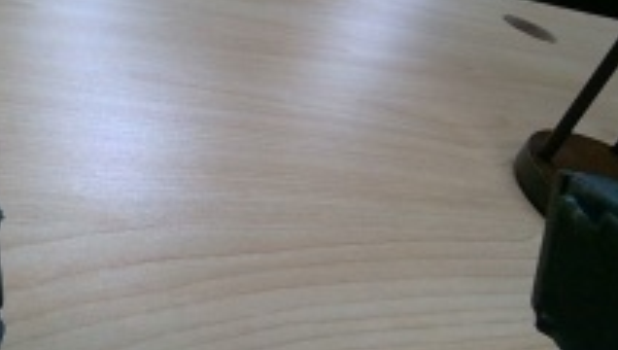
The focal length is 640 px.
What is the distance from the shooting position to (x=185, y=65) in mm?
284

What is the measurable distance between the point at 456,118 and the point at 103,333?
0.806ft

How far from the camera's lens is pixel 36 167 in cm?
18.8

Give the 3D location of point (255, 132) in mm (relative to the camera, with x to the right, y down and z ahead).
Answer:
(-22, -17, 256)

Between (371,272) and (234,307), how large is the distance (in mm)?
55

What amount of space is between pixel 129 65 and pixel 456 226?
149 millimetres

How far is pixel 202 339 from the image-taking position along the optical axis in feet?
0.52

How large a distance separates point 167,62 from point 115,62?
0.03 m

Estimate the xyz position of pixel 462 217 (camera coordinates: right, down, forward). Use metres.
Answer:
(0.059, 0.017, 0.264)

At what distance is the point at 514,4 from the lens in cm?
64.6

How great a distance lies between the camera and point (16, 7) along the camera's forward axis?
269 millimetres

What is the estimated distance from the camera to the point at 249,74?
0.30m

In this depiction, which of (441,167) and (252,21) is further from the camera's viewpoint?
(252,21)

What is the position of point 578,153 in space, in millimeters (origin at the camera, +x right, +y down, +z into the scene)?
(128, -10, 332)

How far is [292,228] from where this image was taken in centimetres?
21.4

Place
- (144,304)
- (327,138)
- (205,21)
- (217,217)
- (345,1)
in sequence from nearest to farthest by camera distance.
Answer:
(144,304)
(217,217)
(327,138)
(205,21)
(345,1)

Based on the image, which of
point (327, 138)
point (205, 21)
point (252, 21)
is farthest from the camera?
point (252, 21)

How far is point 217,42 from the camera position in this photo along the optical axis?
0.32 m

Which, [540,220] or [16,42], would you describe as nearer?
[16,42]

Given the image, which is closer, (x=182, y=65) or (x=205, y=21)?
(x=182, y=65)

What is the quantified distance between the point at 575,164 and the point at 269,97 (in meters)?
0.15

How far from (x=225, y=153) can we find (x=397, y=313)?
3.35 inches

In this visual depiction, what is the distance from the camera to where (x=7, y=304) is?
0.14 m
